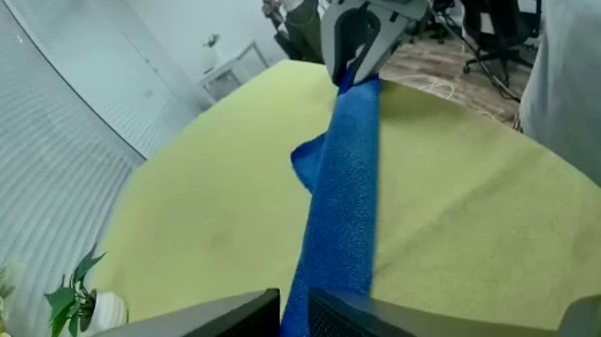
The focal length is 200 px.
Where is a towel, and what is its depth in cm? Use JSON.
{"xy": [336, 206], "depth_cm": 13.0}
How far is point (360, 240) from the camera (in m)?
0.118
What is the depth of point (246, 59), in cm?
214.6
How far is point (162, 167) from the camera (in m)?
0.413
